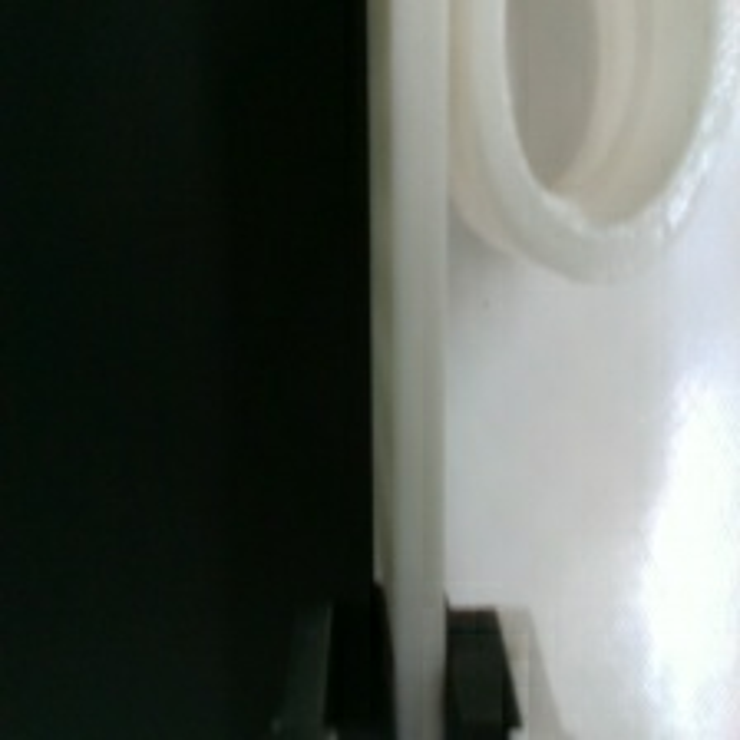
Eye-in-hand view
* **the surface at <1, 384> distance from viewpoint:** 115 millimeters.
